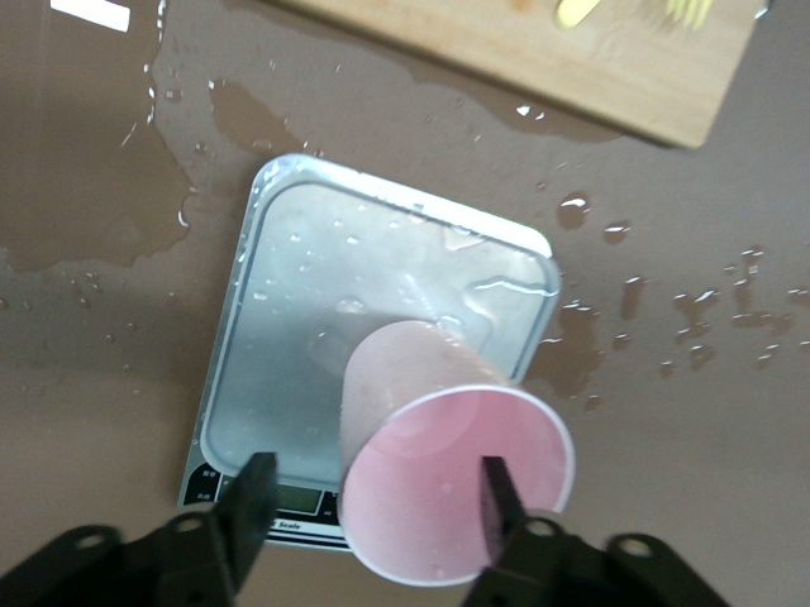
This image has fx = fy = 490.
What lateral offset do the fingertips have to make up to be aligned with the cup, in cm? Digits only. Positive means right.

+0.6

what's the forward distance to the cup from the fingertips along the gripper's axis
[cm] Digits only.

1.0

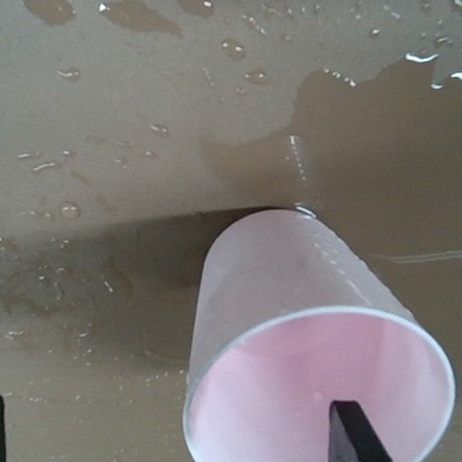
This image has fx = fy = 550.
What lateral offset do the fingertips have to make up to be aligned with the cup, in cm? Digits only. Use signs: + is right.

+5.1

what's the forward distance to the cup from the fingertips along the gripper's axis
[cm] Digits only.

6.3

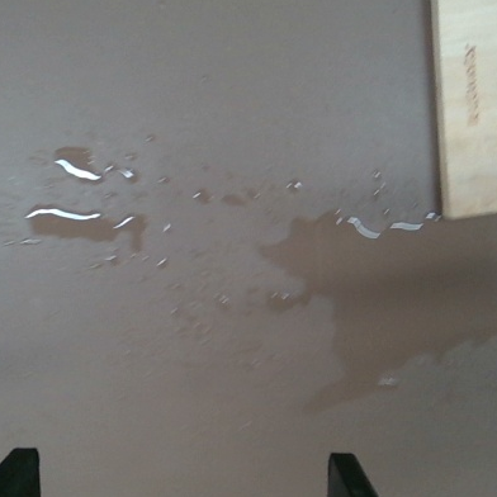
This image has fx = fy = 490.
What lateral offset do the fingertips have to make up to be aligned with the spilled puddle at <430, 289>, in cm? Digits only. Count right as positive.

+23.0

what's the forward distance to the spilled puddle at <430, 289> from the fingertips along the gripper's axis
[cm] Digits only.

34.3

